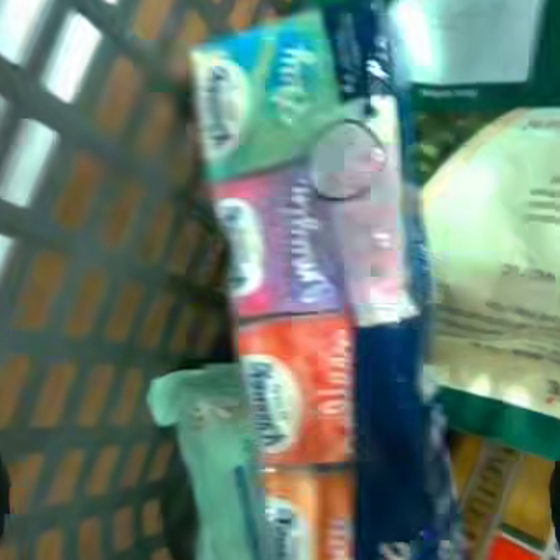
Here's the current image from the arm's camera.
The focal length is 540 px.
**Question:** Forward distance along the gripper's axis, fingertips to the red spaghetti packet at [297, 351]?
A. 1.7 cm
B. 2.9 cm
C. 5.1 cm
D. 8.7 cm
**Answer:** D

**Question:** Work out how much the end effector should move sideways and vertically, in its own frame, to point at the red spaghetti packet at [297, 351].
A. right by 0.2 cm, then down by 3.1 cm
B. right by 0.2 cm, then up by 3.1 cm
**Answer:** A

